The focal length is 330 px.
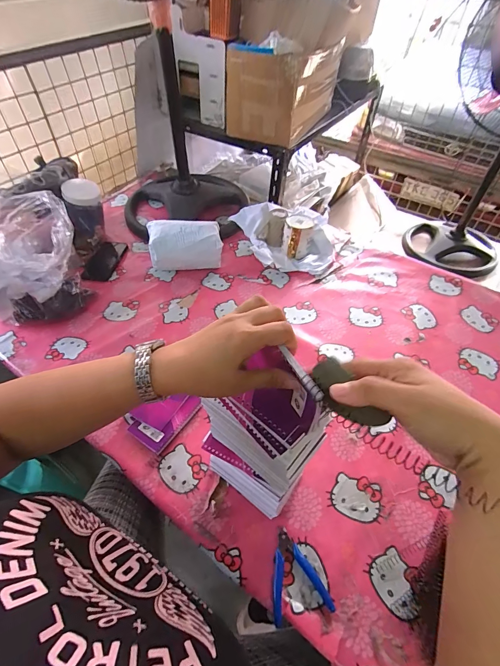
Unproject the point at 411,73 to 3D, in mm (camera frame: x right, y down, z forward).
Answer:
(774, -1243, 1740)

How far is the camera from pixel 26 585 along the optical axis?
19.8 centimetres

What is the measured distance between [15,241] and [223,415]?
0.649 m

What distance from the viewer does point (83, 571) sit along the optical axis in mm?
231

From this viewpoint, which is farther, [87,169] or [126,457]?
[87,169]

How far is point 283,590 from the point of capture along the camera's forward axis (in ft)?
1.469

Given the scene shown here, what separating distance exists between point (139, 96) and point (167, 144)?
160mm

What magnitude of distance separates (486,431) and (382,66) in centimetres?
175.5

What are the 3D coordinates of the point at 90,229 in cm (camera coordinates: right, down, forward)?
(-47.4, -30.0, 98.3)

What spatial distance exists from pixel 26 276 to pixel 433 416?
0.785 m

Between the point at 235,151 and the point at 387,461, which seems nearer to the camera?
the point at 387,461

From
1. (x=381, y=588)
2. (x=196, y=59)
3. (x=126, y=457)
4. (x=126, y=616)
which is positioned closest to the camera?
(x=126, y=616)

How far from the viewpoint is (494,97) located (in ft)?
3.989

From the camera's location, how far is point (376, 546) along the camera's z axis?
49.1 cm

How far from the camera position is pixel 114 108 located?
1105 mm

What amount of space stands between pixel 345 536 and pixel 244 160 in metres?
1.581

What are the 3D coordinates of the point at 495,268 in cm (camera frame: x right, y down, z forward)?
(103.1, -26.3, 146.4)

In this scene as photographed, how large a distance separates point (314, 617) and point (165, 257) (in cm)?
79.7

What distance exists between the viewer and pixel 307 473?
0.564 meters

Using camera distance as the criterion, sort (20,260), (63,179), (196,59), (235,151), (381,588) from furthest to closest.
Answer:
1. (235,151)
2. (196,59)
3. (63,179)
4. (20,260)
5. (381,588)

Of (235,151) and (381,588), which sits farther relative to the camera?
(235,151)

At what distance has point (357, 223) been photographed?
5.326 ft

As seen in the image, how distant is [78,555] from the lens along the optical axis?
241mm
